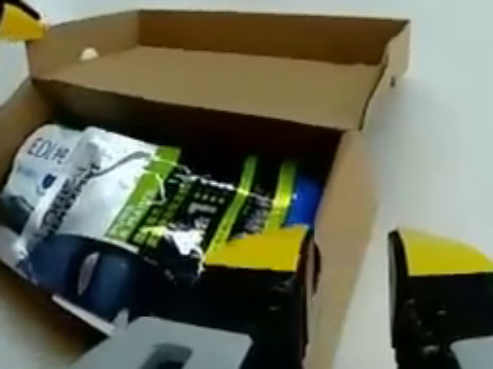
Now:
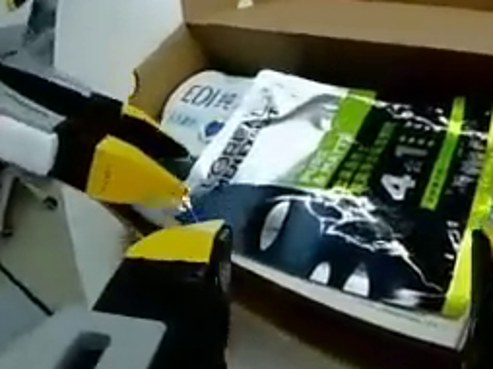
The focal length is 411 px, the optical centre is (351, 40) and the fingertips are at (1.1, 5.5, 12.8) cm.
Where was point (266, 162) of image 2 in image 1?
[85, 215]
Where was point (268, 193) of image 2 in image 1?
[84, 243]
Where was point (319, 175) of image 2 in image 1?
[124, 229]
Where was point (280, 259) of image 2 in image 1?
[92, 303]
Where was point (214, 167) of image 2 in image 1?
[45, 219]
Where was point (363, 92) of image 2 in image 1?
[170, 150]
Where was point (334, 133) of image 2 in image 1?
[141, 189]
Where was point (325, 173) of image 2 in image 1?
[128, 227]
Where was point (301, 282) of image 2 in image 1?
[108, 325]
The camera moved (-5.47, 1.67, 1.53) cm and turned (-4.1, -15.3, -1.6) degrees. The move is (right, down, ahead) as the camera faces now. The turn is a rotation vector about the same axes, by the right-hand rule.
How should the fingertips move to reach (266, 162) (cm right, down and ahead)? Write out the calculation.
Same point in image 1: (85, 215)
Lens distortion: too large to triangulate
Depth by eye: about 20.7 cm
Right of the camera: about -4.4 cm
Down from the camera: about 6.4 cm
From the fingertips = (right, down, depth) - fingertips = (-4.4, 6.4, 20.7) - (1.1, 5.5, 12.8) = (-5.5, 0.9, 7.9) cm
Between the fingers? no
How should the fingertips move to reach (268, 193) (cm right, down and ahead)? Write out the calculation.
Same point in image 1: (84, 243)
Lens distortion: too large to triangulate
Depth by eye: about 18.8 cm
Right of the camera: about -4.0 cm
Down from the camera: about 7.4 cm
From the fingertips = (right, down, depth) - fingertips = (-4.0, 7.4, 18.8) - (1.1, 5.5, 12.8) = (-5.1, 1.9, 6.0) cm
Between the fingers? no
